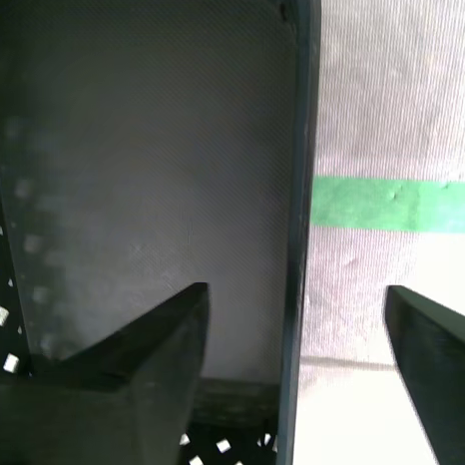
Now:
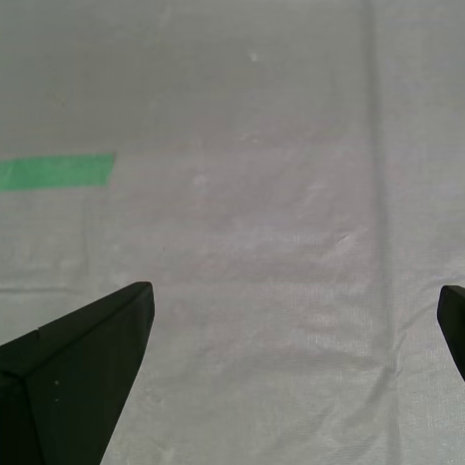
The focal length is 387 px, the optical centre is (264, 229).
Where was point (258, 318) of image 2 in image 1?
out of view
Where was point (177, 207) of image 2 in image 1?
out of view
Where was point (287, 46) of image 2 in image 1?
out of view
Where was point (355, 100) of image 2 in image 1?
out of view
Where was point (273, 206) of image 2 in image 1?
out of view
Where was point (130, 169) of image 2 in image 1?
out of view
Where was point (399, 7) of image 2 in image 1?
out of view
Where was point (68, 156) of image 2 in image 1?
out of view
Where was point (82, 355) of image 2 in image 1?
on the gripper
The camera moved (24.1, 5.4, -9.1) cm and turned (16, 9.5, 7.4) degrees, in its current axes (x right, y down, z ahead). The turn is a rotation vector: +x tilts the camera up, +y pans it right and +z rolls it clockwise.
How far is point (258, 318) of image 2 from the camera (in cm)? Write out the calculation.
In image 1: out of view, so can't triangulate
Depth: about 24.4 cm
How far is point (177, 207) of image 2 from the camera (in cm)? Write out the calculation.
In image 1: out of view, so can't triangulate
Depth: about 24.0 cm
